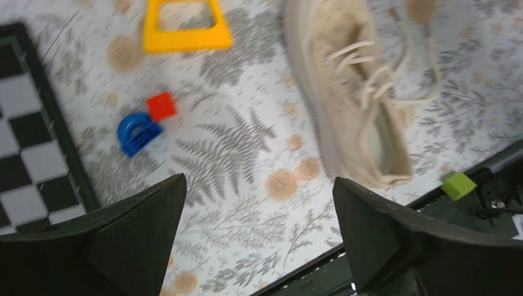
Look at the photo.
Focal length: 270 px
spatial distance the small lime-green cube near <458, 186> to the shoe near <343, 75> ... 237 millimetres
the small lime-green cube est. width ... 35 millimetres
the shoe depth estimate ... 270 millimetres
